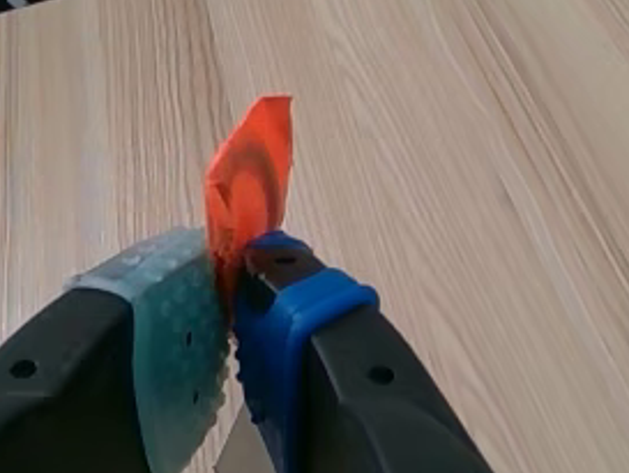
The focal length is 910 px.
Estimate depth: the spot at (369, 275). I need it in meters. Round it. ~0.49 m.
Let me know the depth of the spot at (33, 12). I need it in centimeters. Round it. ~70 cm.
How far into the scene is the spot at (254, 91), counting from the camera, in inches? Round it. ~24 in.
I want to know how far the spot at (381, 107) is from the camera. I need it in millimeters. ~569 mm.
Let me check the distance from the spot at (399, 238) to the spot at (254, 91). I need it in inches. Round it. ~6 in.
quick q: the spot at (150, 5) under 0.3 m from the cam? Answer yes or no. No.
